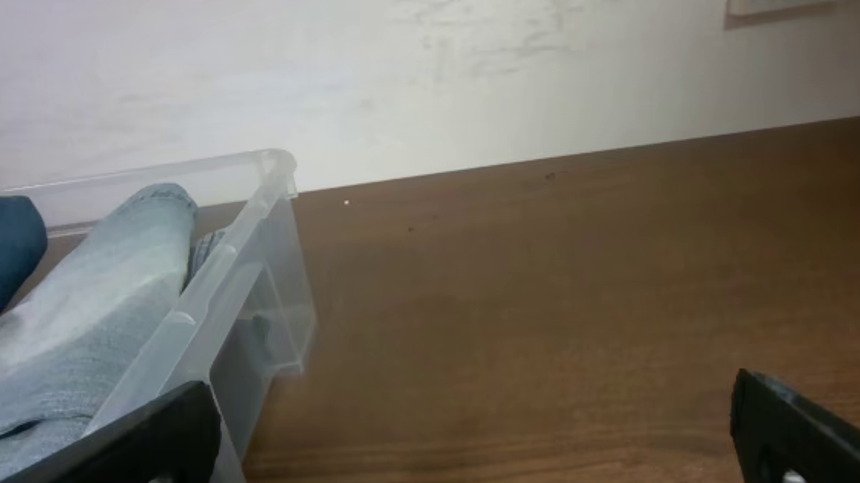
Input: my fingertips and the container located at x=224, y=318: how far apart? [centimeters] Return JSON.
Output: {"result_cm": 16.0}
